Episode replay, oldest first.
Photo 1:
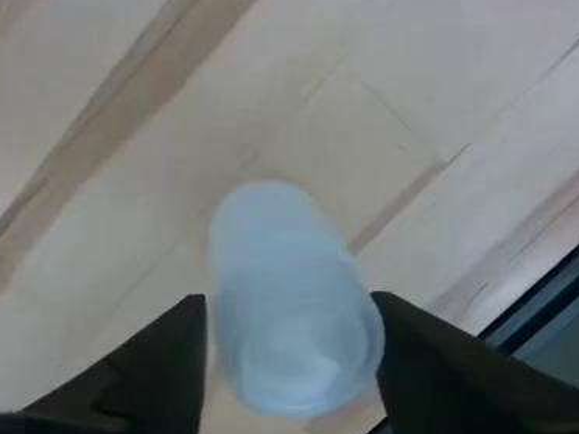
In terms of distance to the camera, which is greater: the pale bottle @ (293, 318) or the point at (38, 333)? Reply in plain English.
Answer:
The point at (38, 333) sits farther back.
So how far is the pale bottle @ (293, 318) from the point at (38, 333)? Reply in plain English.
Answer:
The distance is about 10.5 cm.
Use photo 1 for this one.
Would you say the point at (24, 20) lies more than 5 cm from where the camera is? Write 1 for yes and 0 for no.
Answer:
1
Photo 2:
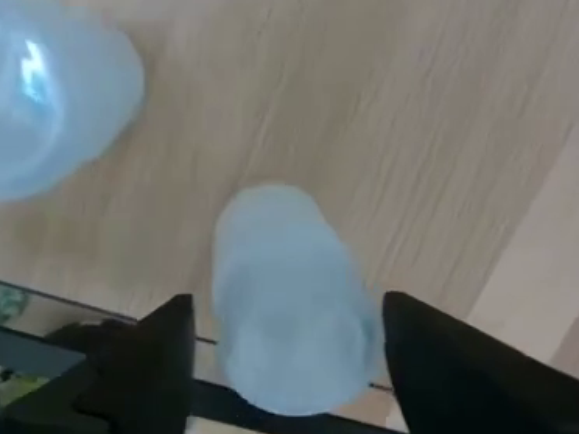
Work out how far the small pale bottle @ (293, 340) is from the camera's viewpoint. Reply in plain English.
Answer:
Its depth is about 9.2 cm.
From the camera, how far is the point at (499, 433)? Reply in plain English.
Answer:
That's 6.7 cm.
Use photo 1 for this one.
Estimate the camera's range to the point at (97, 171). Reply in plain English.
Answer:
It's about 13.7 cm away.
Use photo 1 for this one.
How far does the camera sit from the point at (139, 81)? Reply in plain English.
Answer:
Its depth is about 13.0 cm.
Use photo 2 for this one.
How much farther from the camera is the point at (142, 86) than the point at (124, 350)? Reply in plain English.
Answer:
Close to 6.0 cm.
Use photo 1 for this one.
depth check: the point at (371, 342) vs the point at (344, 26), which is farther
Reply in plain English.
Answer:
I'd go with the point at (344, 26).
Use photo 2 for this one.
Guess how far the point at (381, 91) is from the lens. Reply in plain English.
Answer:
I'd estimate 14.1 cm.
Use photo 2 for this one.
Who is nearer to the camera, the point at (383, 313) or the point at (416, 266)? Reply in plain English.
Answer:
the point at (383, 313)
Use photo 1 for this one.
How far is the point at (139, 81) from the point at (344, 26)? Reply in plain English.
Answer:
Best guess: 5.6 cm.
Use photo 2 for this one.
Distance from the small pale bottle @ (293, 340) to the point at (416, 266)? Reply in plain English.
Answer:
approx 7.8 cm
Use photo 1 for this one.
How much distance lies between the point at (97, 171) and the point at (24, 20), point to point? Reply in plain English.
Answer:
roughly 4.2 cm
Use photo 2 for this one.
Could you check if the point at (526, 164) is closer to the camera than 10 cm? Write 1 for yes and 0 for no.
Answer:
0
